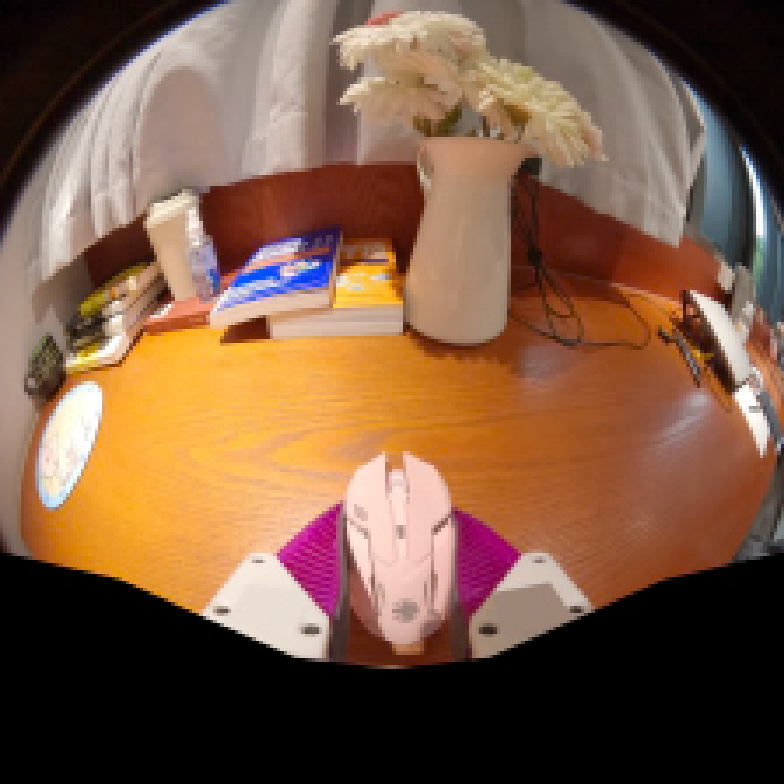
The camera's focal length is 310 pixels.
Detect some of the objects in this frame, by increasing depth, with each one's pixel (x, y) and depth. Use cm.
- white paper cup: [166, 218], 25.7 cm
- small black object: [530, 166], 26.2 cm
- white pitcher vase: [456, 288], 28.3 cm
- clear spray bottle: [204, 267], 31.3 cm
- blue book: [292, 274], 31.8 cm
- yellow book: [369, 281], 34.1 cm

